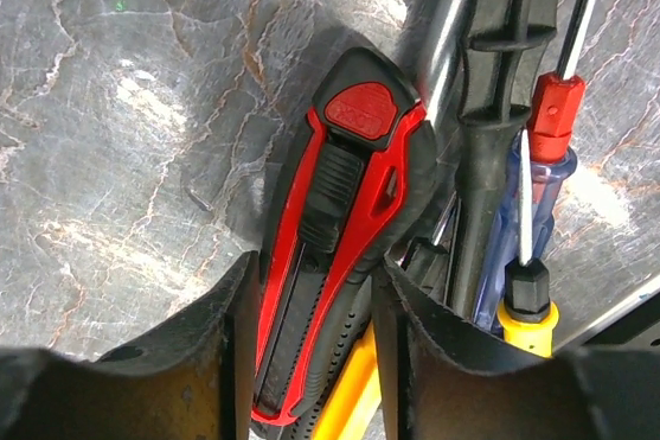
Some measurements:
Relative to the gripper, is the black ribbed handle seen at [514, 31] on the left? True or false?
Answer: False
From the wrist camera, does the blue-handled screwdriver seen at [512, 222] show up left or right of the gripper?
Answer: Right
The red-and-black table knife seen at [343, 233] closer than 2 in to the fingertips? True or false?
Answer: True
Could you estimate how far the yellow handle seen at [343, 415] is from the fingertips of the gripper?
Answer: Around 6.6 cm
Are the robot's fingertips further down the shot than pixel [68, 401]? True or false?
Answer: False
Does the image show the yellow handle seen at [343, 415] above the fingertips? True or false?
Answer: False
